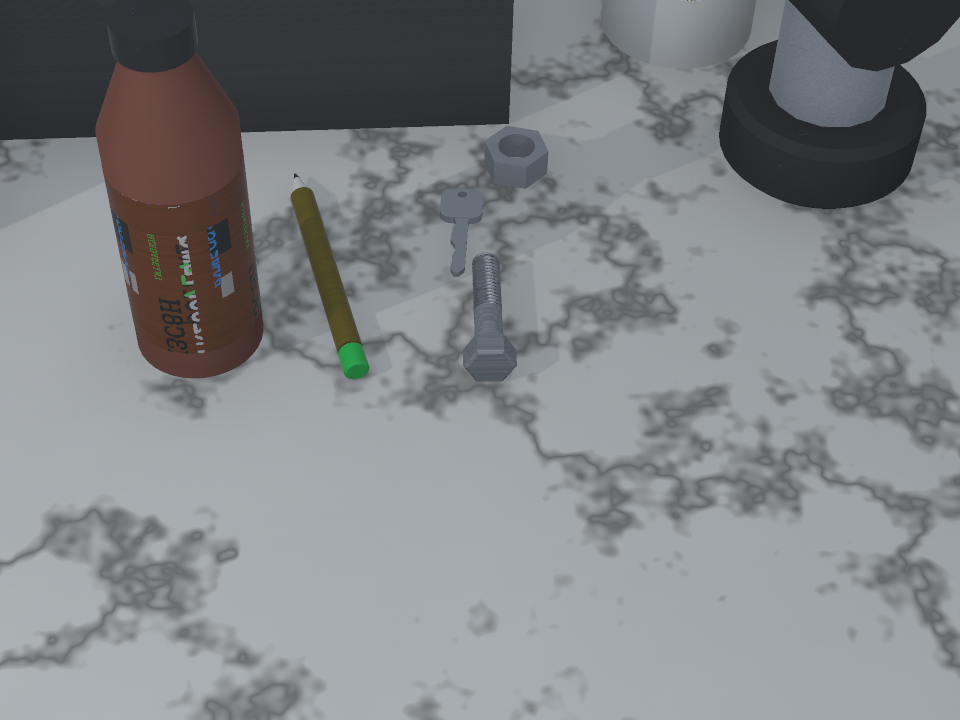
the bottle at column 178, row 194 distance to camera = 59.1 cm.
depth at the pen at column 328, row 282 = 68.8 cm.
camera range to the bolt at column 489, row 336 = 65.7 cm.
